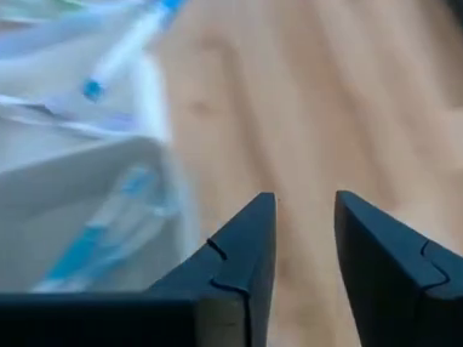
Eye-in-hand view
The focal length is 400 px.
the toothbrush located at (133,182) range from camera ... 31 cm
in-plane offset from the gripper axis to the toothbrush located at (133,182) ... 12 cm to the left, then 8 cm down
